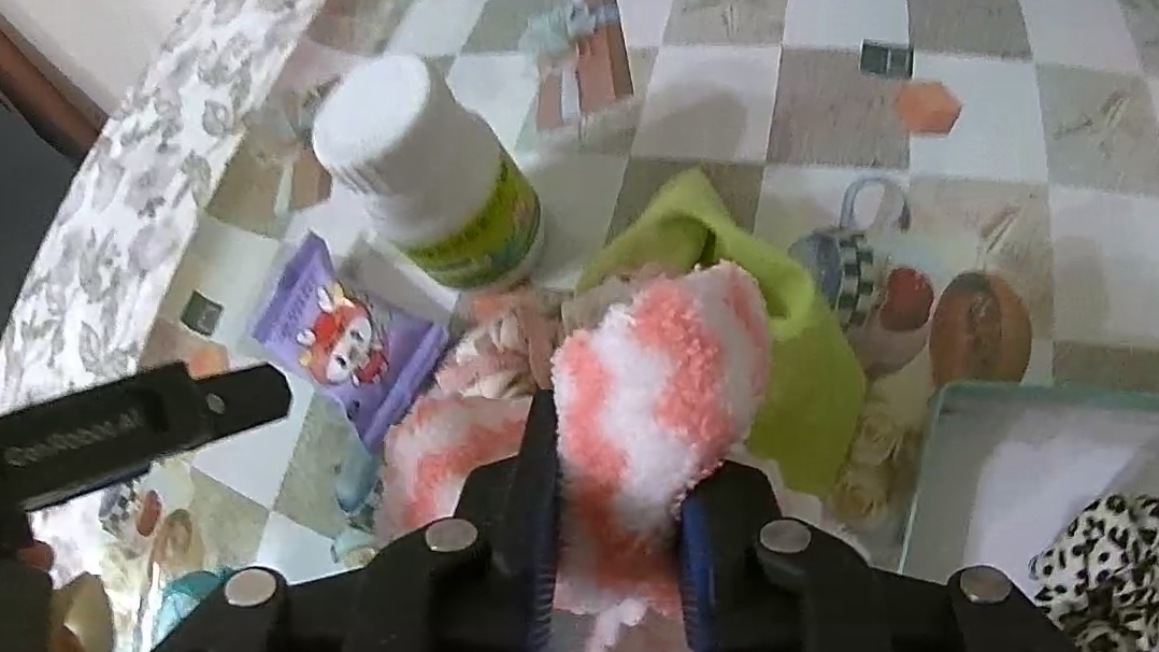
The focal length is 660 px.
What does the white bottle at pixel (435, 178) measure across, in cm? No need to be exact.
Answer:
Approximately 6 cm
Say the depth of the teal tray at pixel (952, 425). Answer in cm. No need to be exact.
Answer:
Approximately 20 cm
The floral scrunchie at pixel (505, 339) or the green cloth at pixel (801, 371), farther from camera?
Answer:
The floral scrunchie
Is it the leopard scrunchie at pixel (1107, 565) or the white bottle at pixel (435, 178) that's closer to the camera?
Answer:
The leopard scrunchie
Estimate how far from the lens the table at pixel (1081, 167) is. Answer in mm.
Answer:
Approximately 228 mm
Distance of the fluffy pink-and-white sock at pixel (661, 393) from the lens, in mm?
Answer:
Approximately 92 mm
